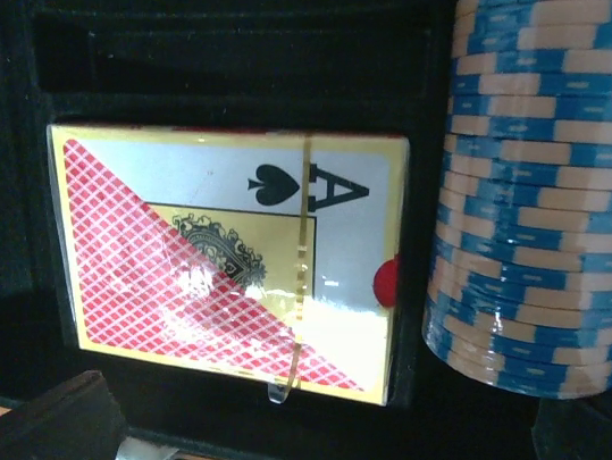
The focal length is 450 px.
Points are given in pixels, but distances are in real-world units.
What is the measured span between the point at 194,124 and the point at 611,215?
0.089 meters

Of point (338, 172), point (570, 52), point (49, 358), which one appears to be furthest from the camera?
point (49, 358)

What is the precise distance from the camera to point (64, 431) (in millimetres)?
74

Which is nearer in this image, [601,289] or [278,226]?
[601,289]

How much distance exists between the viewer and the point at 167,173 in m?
0.108

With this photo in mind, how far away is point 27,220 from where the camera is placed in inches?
5.82

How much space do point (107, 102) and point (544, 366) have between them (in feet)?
0.377

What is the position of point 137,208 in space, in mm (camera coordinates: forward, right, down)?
(113, -42, -5)

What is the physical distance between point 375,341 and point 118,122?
83 millimetres

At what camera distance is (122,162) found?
112mm

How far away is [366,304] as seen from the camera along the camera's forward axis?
10.2 centimetres

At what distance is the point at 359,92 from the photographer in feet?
0.355

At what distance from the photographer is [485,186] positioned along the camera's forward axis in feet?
0.249

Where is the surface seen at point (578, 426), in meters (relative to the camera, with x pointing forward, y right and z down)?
(0.076, 0.049, 0.035)

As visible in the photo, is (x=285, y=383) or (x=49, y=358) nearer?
(x=285, y=383)

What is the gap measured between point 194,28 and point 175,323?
76 millimetres

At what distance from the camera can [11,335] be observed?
0.482 feet

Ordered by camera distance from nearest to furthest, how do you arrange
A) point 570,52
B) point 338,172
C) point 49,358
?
1. point 570,52
2. point 338,172
3. point 49,358

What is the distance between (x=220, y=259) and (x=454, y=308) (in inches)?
2.20

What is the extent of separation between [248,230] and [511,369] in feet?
0.206

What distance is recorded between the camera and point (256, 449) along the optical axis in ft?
0.351

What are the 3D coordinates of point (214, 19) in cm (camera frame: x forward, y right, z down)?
(10.8, -2.2, -5.0)

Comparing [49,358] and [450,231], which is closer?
[450,231]
